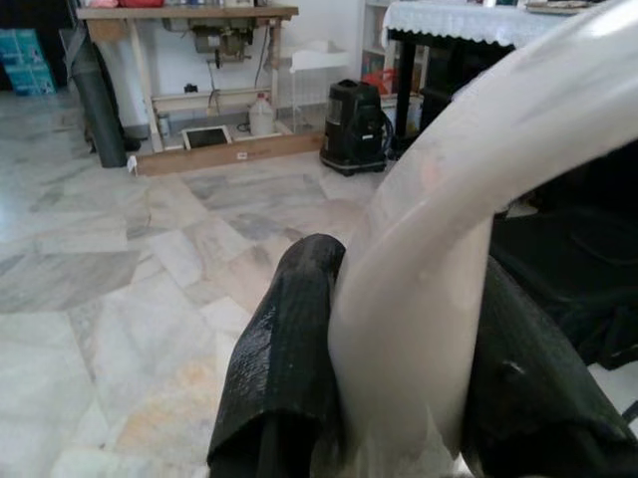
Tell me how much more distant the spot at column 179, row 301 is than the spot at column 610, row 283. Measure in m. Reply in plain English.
by 0.284 m
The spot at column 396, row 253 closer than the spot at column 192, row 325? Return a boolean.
True
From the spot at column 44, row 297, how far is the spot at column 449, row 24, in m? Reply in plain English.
It's about 1.619 m.
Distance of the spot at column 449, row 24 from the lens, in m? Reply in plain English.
1.456 m from the camera.
